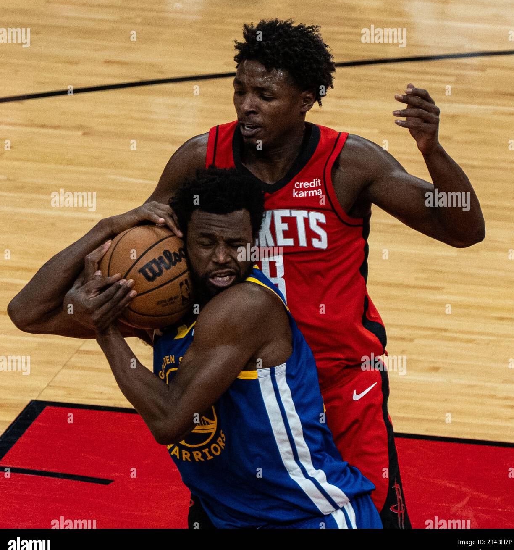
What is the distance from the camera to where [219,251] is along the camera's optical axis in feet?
17.4

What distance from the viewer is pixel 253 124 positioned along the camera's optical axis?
6348 millimetres

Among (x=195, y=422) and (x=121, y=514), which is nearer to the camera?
(x=195, y=422)

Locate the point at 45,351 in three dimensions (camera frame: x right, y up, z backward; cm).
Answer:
(-113, -41, -1051)

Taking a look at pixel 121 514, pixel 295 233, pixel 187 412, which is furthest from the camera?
pixel 121 514

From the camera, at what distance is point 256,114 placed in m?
6.35

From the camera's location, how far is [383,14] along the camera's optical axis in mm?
21310

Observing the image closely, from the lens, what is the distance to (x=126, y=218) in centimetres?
585

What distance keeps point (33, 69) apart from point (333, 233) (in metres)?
11.9

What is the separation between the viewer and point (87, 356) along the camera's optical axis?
34.3 ft

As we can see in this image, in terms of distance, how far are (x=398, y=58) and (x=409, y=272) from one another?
7325 mm

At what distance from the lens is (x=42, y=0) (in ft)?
70.5

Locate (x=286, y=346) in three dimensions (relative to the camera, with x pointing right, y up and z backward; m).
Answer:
(0.08, -0.19, -5.30)

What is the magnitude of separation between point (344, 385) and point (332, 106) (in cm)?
1047

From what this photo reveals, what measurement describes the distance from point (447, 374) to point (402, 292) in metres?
1.55

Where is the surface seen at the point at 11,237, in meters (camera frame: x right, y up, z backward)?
(-1.57, 0.24, -12.56)

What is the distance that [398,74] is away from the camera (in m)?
18.3

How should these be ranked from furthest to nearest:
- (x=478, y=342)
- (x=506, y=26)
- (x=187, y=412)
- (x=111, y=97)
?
1. (x=506, y=26)
2. (x=111, y=97)
3. (x=478, y=342)
4. (x=187, y=412)

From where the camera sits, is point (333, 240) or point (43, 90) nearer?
point (333, 240)

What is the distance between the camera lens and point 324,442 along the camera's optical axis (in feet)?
18.4

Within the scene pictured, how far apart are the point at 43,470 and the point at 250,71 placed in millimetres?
2760

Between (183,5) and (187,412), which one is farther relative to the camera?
(183,5)

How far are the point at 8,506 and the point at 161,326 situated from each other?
267cm
